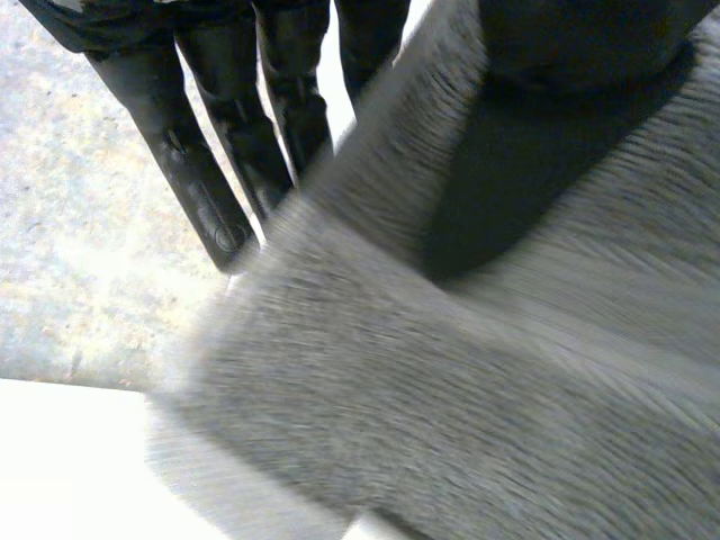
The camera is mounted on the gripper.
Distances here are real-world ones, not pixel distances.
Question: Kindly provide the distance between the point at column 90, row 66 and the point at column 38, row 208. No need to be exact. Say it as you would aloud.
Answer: Fifteen centimetres

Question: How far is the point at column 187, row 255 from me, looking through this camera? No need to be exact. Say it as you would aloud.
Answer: Fifty-two centimetres

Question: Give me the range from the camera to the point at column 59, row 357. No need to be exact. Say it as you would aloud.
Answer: Forty-nine centimetres

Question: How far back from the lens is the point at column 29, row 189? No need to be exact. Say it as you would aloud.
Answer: Forty-three centimetres

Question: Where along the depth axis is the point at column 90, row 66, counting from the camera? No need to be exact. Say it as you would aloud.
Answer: Forty-three centimetres

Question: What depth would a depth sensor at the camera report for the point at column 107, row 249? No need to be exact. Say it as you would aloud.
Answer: Forty-eight centimetres

